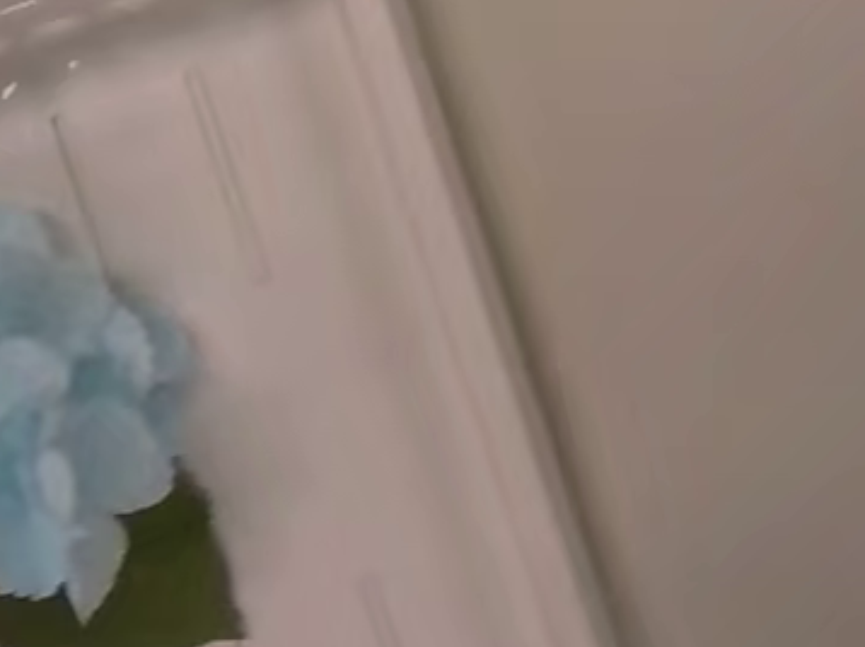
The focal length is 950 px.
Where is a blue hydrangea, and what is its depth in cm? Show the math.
Location: (49, 404)
Edge pixels: (66, 245), (66, 592)
Size in pixels = 592 - 245 = 347 px
True size ≈ 12.0 cm
Depth = focal length × true size / size in pixels = 950 × 12.0 / 347 = 32.9 cm
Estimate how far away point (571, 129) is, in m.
0.33
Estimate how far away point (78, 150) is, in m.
0.32
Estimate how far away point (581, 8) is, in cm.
32.5
